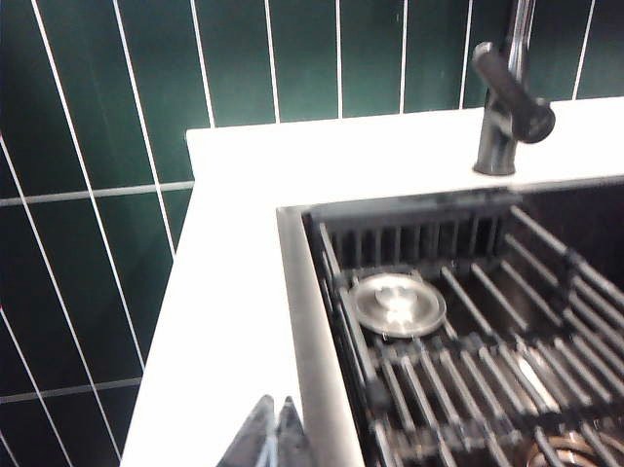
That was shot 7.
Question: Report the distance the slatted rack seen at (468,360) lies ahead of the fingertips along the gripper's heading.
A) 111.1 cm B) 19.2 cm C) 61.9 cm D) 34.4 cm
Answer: B) 19.2 cm

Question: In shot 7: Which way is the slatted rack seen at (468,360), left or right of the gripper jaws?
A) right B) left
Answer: A) right

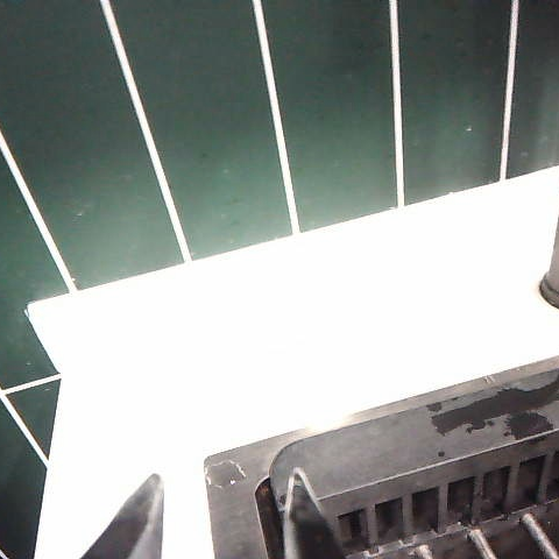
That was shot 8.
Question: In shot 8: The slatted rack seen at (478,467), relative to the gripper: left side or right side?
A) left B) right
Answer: B) right

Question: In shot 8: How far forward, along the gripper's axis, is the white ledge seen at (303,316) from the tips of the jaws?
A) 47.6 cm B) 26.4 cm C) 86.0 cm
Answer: B) 26.4 cm

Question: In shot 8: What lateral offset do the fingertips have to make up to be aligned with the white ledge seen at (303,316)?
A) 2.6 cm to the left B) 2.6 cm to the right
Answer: B) 2.6 cm to the right

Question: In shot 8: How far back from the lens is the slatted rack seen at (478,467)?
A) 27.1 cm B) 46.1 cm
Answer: A) 27.1 cm

